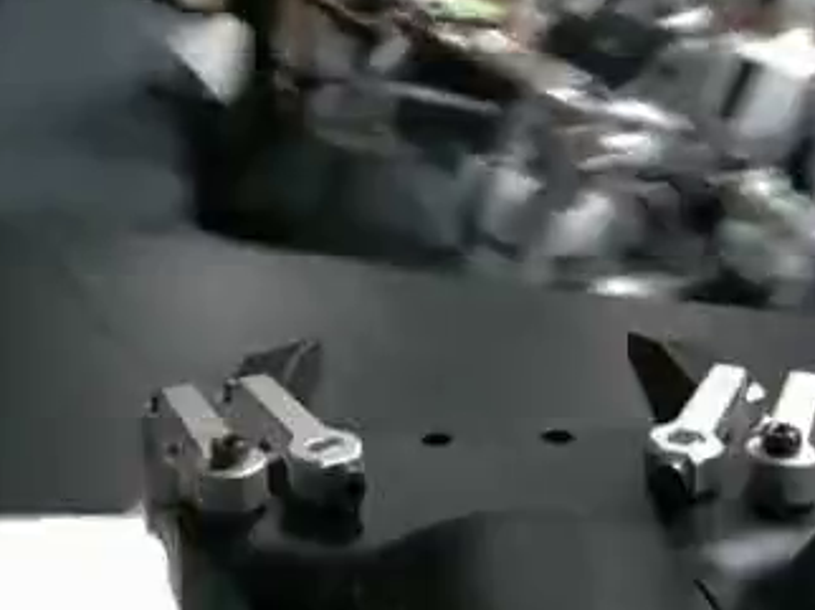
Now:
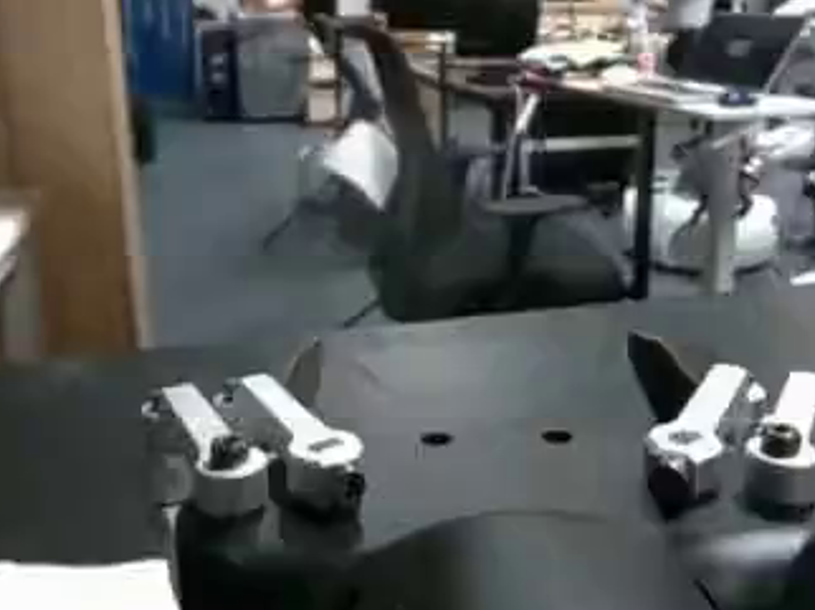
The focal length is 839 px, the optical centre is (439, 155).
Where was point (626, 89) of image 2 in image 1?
[494, 56]
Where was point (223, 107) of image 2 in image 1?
out of view
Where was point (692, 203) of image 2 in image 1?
[534, 185]
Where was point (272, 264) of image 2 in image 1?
[90, 139]
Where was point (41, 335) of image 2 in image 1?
out of view
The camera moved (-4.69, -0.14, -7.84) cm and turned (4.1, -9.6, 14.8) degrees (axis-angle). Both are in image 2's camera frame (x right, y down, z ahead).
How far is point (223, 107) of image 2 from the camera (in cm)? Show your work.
Match in image 1: out of view, so can't triangulate
Estimated depth ≈ 631.0 cm
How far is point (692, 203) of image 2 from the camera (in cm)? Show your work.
Match in image 1: (534, 185)
Lens distortion: small
Without the rotation = (534, 185) rotated by (-4.1, 9.6, -14.8) degrees = (692, 202)
Shift in y = 202 - 203 = -1 px, too small to triangulate
Estimated depth ≈ 307.2 cm
